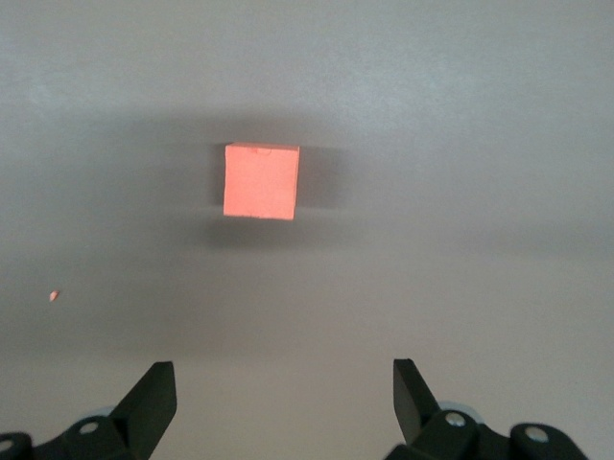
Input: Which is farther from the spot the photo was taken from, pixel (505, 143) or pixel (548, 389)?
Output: Pixel (548, 389)
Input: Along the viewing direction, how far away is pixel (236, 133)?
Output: 36.2 cm
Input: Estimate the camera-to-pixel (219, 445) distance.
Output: 47.9 cm
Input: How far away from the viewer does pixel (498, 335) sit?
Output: 42.3 cm
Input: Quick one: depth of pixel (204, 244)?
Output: 39.8 cm
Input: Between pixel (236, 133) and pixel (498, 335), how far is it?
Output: 36.5 cm
